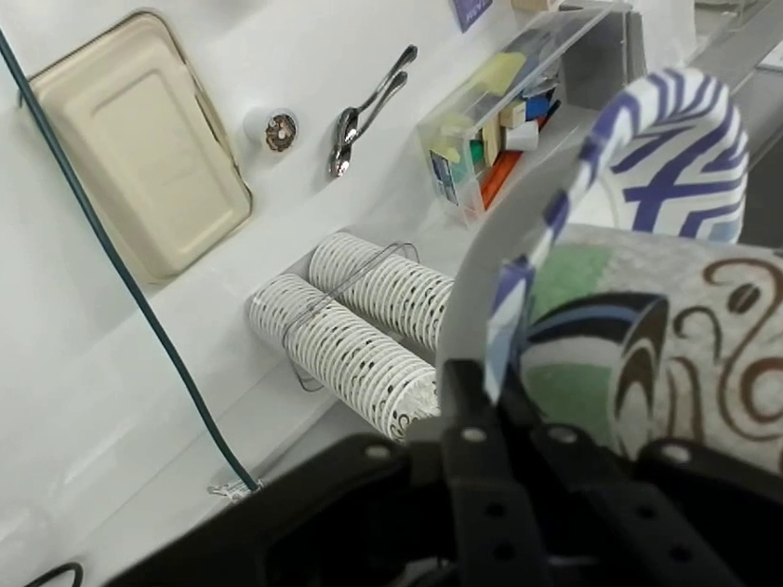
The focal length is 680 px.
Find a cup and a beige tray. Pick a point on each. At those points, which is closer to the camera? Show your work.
Cup: pixel (671, 162), depth ≈ 21.2 cm
Beige tray: pixel (151, 149), depth ≈ 61.6 cm
Compare the depths: 21.2 < 61.6
Closer to the camera: cup
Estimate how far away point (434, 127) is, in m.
0.93
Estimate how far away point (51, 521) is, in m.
0.81
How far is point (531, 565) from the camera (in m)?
0.09
